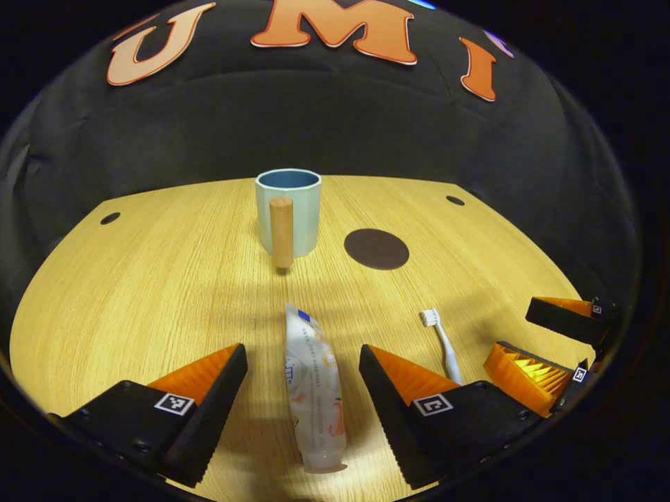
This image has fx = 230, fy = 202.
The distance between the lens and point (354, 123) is 469 millimeters.
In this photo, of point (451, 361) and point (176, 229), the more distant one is point (176, 229).
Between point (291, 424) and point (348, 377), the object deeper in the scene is point (348, 377).
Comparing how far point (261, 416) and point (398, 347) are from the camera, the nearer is point (261, 416).
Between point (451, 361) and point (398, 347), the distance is 53 millimeters.
